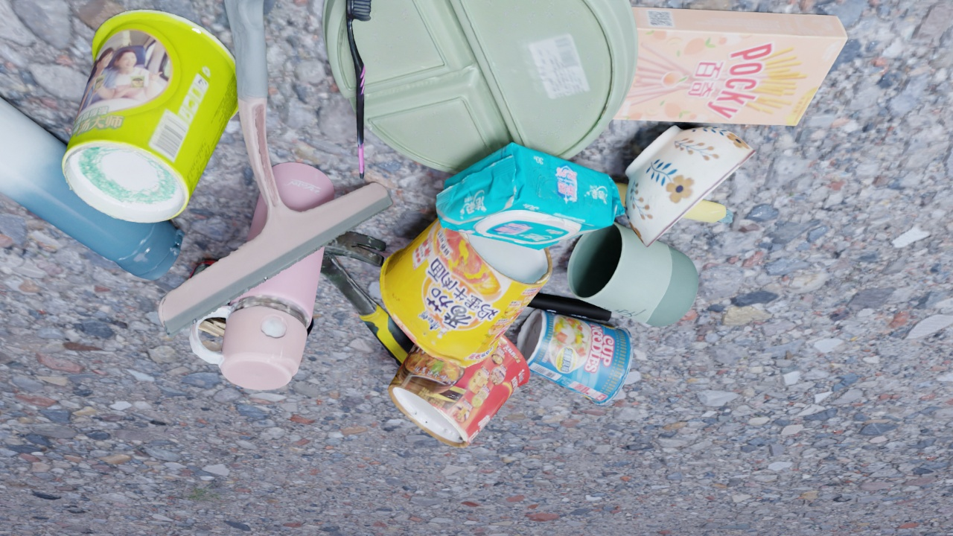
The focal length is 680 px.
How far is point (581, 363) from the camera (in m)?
0.745
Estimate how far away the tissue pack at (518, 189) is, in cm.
55.8
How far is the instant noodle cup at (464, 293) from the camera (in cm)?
63.6
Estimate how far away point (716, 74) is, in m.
0.497
